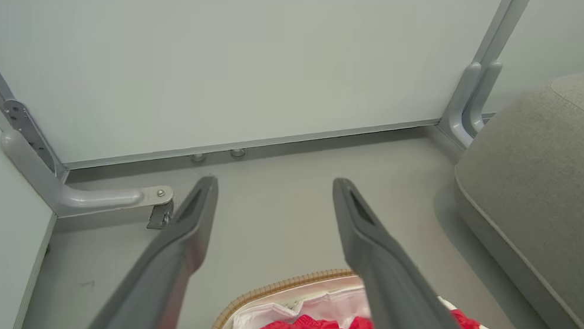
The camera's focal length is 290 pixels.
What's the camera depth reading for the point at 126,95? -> The depth is 0.515 m.
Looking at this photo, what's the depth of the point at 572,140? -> About 0.404 m from the camera.
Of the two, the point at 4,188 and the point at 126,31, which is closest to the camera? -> Closer: the point at 4,188
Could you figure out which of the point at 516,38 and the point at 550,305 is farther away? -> The point at 516,38 is the more distant one.
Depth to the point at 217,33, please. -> It's 0.493 m away.
